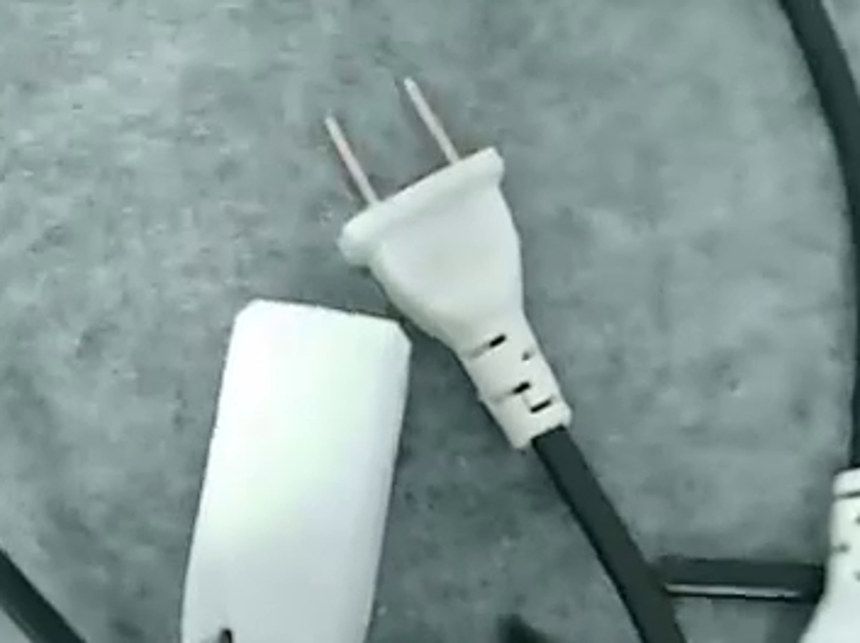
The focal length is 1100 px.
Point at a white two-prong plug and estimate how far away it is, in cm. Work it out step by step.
Location: (439, 244)
Edges: (380, 287), (519, 249)
Apparent span = √((519 - 380)² + (287 - 249)²) = 144 px
True span ≈ 2.0 cm
Depth = focal length × true span / apparent span = 1100 × 2.0 / 144 = 15.3 cm
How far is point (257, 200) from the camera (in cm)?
16.4
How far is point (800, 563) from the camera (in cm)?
15.3
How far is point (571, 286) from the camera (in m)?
0.16
